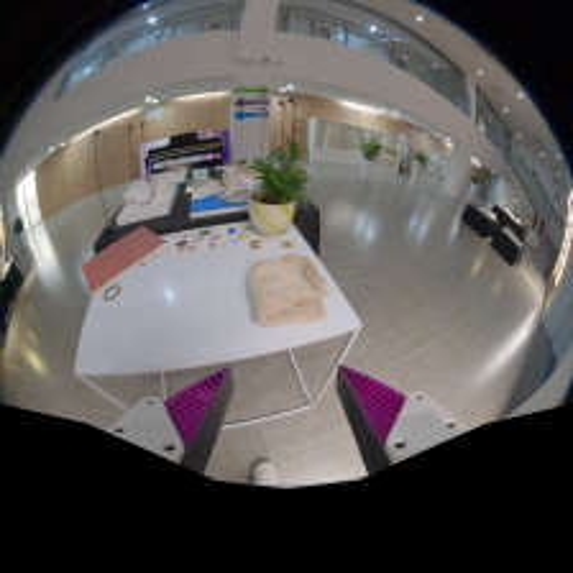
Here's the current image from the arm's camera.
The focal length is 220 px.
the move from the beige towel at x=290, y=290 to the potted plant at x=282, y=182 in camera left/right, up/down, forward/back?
left 23mm, up 359mm, forward 124mm
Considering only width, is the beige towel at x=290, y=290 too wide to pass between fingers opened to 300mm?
no
